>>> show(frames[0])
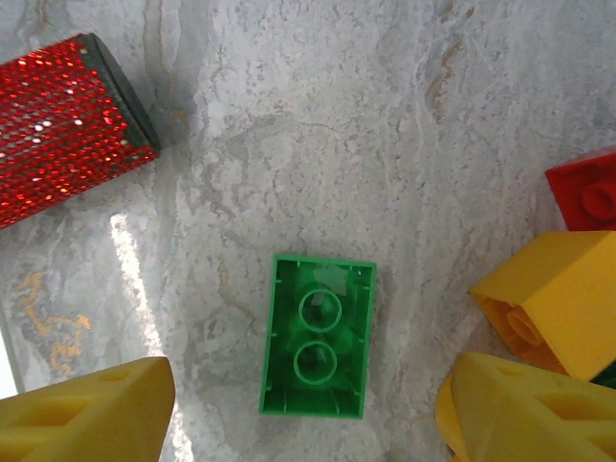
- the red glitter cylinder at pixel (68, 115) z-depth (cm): 9.5
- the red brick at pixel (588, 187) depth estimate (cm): 13.1
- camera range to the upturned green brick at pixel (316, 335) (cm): 12.1
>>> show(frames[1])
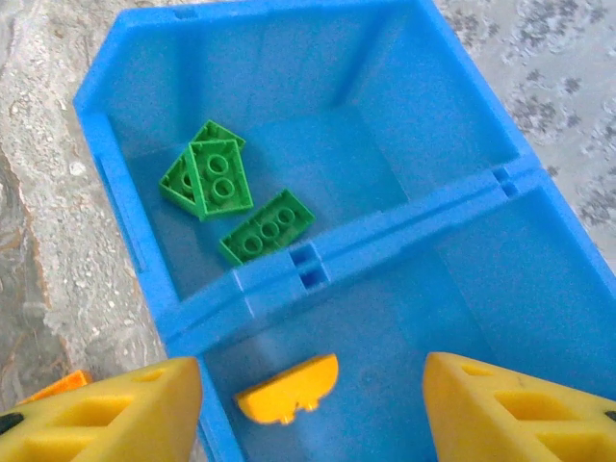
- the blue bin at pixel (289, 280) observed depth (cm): 16.0
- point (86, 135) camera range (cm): 21.5
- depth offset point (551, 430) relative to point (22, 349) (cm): -15.7
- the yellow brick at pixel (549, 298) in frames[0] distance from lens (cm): 11.1
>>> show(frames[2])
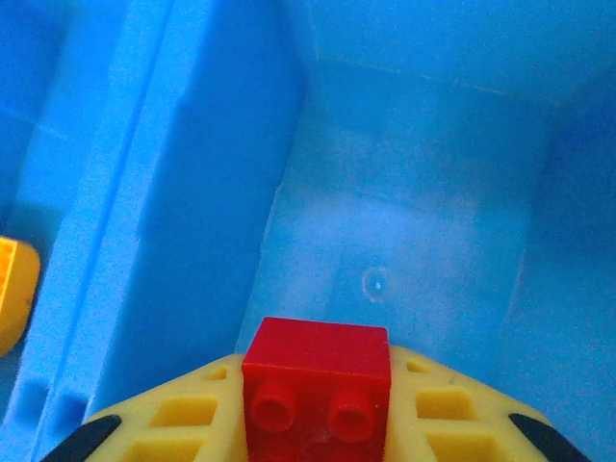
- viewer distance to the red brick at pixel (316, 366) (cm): 7.3
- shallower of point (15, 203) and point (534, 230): point (534, 230)
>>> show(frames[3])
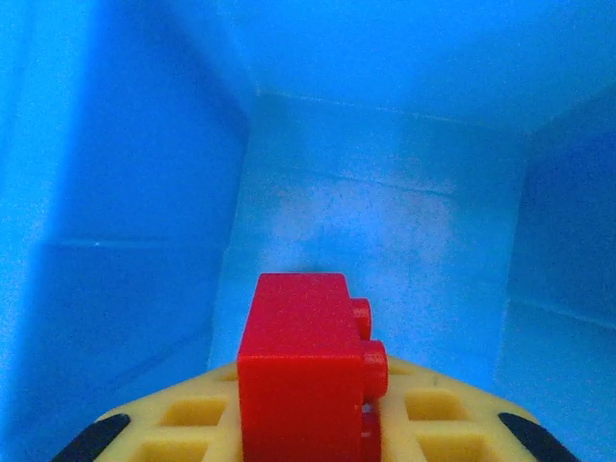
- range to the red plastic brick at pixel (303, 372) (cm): 5.6
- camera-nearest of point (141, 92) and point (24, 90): point (24, 90)
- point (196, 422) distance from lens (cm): 7.1
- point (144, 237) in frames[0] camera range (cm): 13.1
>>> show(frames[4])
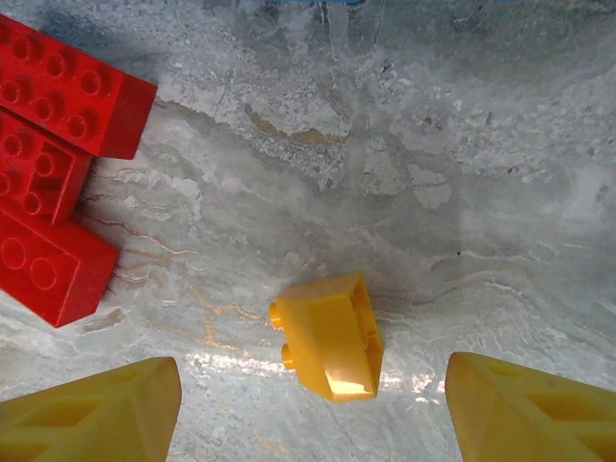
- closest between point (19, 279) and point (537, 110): point (537, 110)
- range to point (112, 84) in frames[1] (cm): 21.1
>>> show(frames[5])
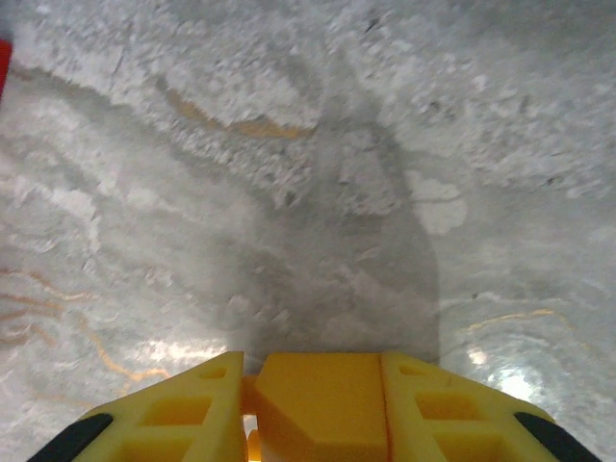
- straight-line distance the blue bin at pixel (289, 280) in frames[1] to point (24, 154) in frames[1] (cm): 21.9
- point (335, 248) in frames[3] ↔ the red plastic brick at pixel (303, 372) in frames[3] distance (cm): 11.5
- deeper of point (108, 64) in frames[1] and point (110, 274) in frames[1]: point (110, 274) in frames[1]
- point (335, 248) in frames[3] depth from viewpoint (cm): 16.9
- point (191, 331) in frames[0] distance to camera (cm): 13.2
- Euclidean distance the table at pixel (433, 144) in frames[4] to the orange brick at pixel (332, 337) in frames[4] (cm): 7.0
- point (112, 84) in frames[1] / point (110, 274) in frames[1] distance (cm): 11.7
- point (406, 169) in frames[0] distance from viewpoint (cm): 14.1
